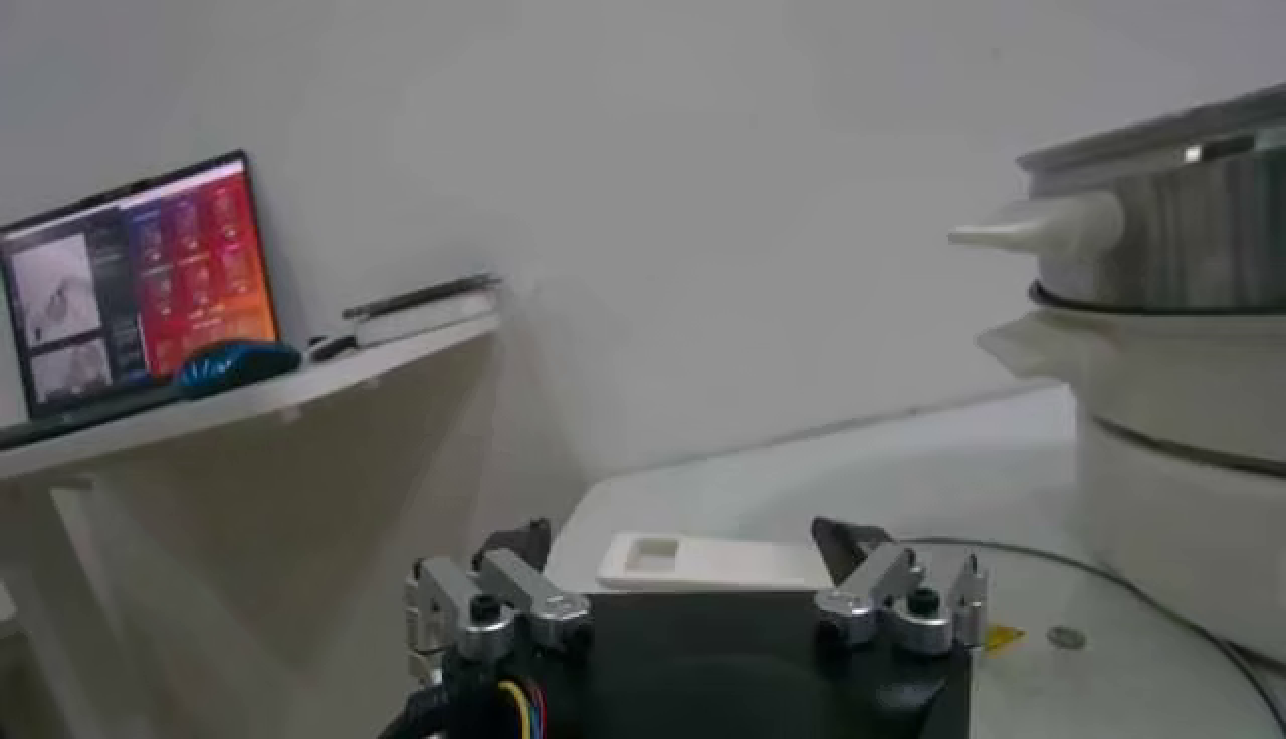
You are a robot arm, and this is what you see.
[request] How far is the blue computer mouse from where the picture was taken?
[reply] 48.4 cm
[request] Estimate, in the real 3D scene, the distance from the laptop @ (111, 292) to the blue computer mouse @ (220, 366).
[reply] 43.1 cm
